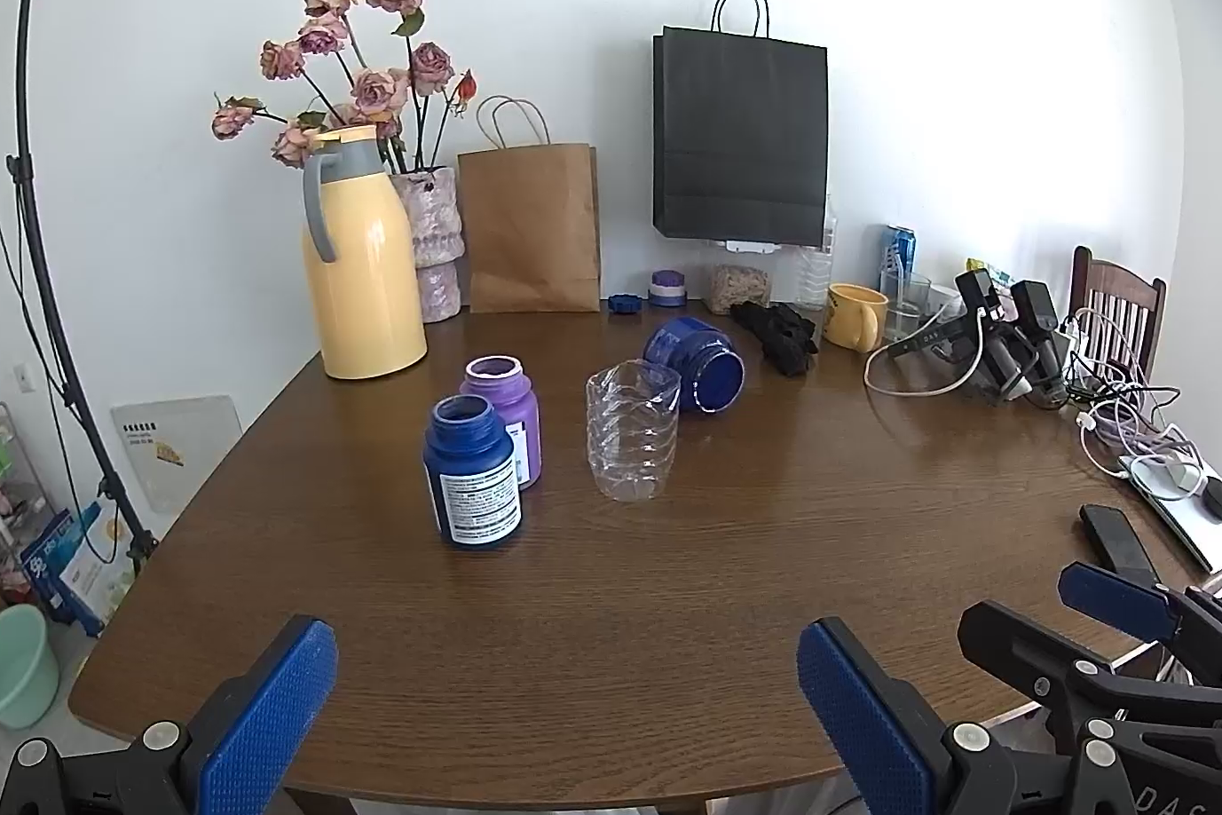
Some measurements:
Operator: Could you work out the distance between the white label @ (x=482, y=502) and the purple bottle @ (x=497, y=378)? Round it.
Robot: The actual distance between the white label @ (x=482, y=502) and the purple bottle @ (x=497, y=378) is close to 4 inches.
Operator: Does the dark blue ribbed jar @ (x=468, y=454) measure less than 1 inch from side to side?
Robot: No
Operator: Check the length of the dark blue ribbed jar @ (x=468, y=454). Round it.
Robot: The overall length of the dark blue ribbed jar @ (x=468, y=454) works out to 4 inches.
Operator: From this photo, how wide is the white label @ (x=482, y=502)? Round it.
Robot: Width-wise, the white label @ (x=482, y=502) comes in at 2 inches.
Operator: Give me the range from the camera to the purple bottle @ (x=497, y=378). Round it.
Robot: The purple bottle @ (x=497, y=378) is at a depth of 15 inches.
